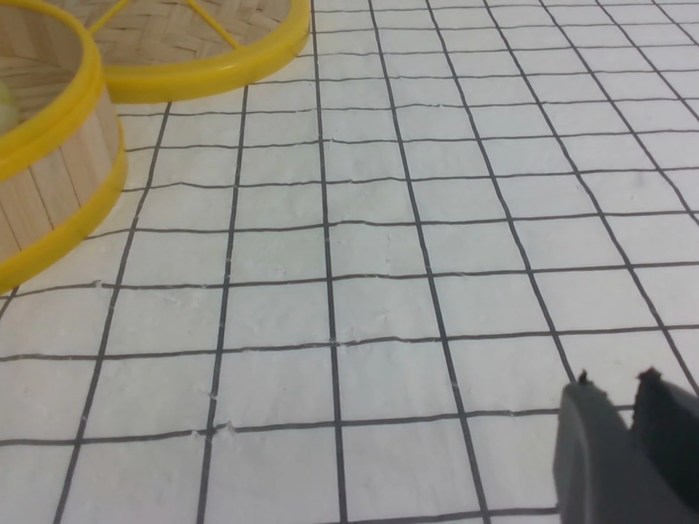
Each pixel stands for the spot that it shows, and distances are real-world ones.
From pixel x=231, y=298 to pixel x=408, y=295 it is 8.0 centimetres.
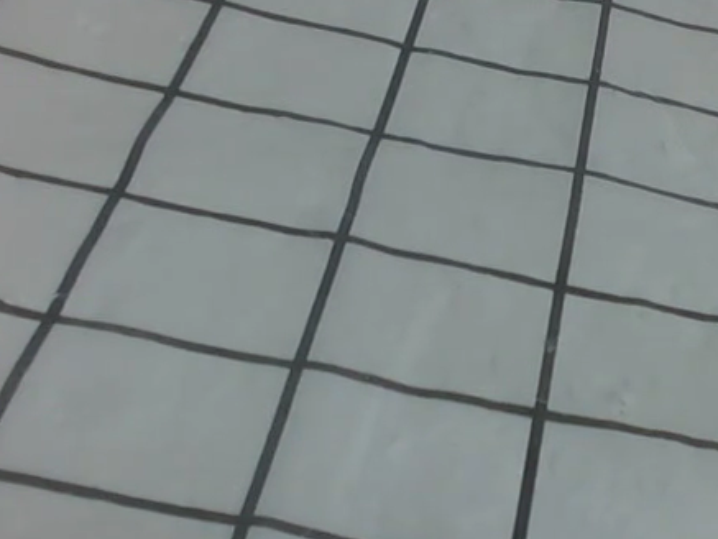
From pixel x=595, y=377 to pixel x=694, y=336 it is 2.8 centimetres.
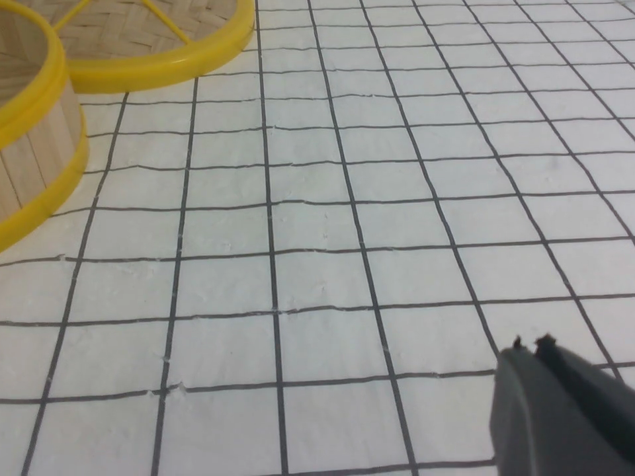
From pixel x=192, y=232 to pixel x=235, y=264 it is 3.4 centimetres.
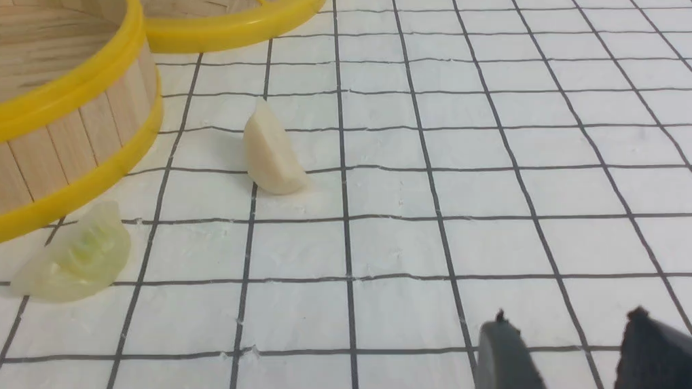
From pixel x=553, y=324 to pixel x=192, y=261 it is 16.3 centimetres.
